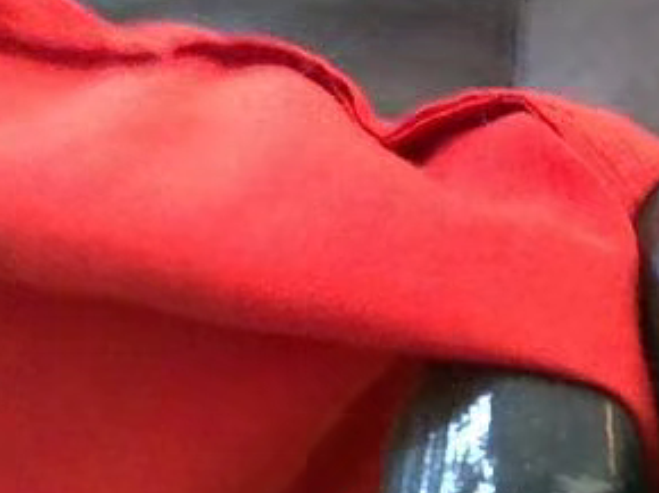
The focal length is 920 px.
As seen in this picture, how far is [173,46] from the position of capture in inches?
4.13

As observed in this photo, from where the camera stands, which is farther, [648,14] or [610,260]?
[648,14]

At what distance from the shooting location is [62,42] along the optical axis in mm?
108

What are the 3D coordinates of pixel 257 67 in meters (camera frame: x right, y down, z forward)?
(-0.007, -0.019, 0.098)

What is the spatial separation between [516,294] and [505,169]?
0.063 ft

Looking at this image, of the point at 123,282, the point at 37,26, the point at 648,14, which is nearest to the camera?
the point at 123,282

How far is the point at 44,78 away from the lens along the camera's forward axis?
0.340ft

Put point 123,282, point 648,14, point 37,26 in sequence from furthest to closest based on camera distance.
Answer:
1. point 648,14
2. point 37,26
3. point 123,282

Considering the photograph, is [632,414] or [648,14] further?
[648,14]

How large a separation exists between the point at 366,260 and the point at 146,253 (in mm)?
19

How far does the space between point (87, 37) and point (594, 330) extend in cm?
7.3

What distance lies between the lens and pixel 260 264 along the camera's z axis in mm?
68

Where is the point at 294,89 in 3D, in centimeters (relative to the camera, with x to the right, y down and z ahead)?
(-0.3, -1.5, 8.8)

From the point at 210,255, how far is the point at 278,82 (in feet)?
0.087

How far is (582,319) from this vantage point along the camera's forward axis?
61 mm

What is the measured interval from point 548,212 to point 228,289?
2.5 centimetres

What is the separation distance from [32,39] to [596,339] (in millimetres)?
76

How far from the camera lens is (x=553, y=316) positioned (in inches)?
2.38

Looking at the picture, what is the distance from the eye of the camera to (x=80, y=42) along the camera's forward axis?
0.108m

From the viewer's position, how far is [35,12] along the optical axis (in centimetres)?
11.3

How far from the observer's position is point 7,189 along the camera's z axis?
0.083 m

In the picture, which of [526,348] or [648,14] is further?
[648,14]

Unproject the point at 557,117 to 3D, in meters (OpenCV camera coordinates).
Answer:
(0.021, -0.012, 0.081)
